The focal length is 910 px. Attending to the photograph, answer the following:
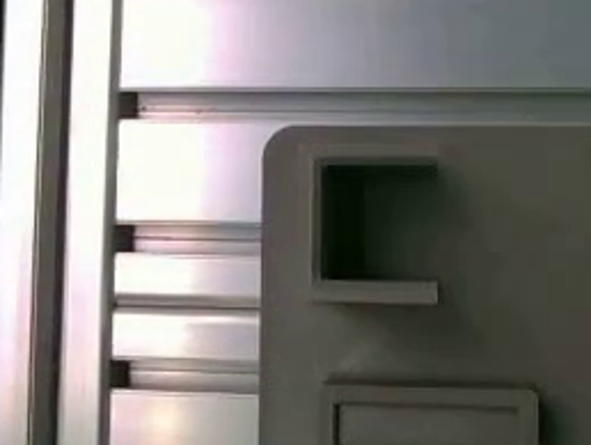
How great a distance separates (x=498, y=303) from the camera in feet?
0.85

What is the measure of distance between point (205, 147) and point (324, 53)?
4.4cm

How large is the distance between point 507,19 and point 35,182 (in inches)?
5.68

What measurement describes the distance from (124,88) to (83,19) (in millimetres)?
24

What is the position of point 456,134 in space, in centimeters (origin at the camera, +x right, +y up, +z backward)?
(4.6, 2.5, -25.6)

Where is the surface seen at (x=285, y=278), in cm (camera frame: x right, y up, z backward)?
(-0.3, -1.6, -25.7)

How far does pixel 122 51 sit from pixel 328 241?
82mm

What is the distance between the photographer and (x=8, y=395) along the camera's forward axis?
26.6 centimetres

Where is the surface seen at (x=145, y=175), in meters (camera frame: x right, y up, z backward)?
(-0.044, 0.014, -0.265)

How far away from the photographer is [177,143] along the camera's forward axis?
265 mm

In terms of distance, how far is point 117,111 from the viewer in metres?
0.27

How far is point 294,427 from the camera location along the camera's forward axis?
0.26 m

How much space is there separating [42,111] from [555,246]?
0.500 feet

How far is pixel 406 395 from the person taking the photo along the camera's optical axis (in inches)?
10.20

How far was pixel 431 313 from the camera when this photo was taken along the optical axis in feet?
0.85

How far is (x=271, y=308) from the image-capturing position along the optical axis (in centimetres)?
25.6

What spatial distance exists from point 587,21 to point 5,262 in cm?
18.3

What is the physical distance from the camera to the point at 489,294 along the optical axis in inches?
10.19
